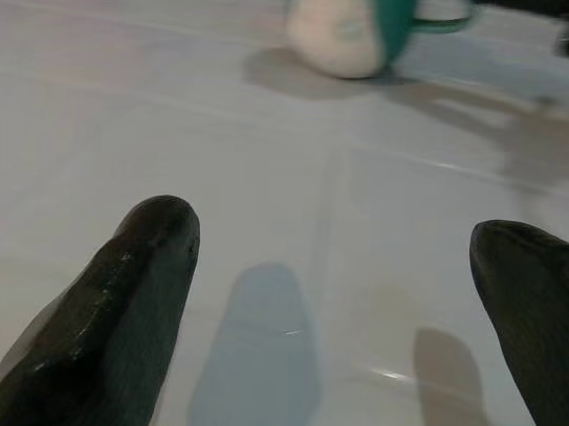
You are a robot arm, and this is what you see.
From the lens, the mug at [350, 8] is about 8 inches away.
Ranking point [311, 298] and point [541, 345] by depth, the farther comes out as point [311, 298].
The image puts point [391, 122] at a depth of 8 inches.
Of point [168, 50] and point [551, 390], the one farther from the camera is point [168, 50].
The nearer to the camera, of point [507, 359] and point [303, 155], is point [507, 359].
